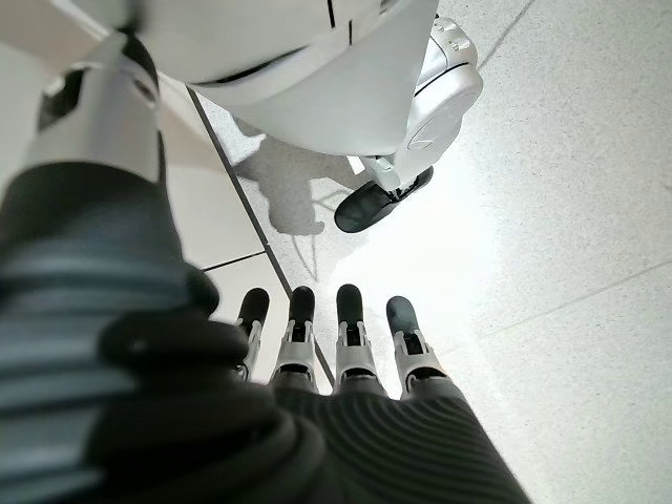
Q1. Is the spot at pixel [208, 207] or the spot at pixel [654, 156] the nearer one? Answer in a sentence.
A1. It's the spot at pixel [208, 207].

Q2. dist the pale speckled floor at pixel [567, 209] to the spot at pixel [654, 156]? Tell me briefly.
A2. About 0.146 m.

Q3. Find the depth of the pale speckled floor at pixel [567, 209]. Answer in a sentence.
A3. It's 0.539 m away.

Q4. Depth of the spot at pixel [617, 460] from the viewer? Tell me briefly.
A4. Looks like 0.529 m.

